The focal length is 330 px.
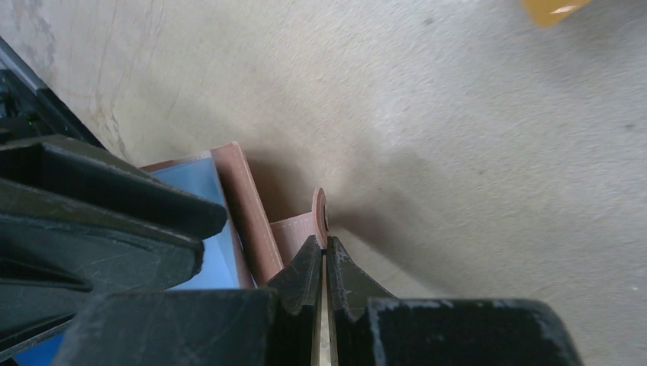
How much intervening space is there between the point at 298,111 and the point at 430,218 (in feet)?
0.256

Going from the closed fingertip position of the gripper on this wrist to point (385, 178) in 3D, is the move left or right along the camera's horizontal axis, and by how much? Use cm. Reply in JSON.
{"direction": "right", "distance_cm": 2.6}

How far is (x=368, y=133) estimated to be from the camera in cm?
14.1

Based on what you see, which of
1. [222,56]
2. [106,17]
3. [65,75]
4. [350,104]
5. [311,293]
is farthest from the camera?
[65,75]

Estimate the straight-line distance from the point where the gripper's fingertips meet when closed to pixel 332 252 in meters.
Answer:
0.032

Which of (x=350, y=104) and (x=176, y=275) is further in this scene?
(x=350, y=104)

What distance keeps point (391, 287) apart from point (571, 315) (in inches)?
2.77

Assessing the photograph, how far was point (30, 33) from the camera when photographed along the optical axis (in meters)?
0.306

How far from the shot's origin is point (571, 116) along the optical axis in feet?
0.329

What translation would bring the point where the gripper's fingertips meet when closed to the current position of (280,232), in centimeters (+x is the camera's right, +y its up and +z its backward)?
(-2.3, 0.3, -2.2)

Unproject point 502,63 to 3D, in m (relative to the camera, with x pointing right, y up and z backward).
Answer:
(0.056, 0.040, -0.106)

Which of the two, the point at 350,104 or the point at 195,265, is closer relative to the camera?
the point at 195,265

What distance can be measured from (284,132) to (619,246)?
0.139m

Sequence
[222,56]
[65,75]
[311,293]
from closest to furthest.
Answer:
[311,293] → [222,56] → [65,75]

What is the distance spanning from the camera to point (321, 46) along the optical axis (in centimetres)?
14.1

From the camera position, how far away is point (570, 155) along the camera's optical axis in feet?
0.339

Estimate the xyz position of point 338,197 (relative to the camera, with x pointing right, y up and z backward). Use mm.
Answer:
(4, -5, -160)

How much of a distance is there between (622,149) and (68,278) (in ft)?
0.570

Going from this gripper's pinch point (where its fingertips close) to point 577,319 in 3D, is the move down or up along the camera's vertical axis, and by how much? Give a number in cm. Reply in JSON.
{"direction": "down", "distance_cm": 2.1}

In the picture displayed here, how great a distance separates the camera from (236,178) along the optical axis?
0.168 metres

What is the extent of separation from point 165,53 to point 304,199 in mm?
128

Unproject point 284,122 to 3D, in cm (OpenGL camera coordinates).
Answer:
(-2.2, 3.2, -16.5)

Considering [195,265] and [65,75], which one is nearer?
[195,265]

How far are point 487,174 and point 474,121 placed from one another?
0.020 m

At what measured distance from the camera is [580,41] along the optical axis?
0.094 m

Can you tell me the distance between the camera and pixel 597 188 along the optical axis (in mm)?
102

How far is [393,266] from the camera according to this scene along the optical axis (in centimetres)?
15.4
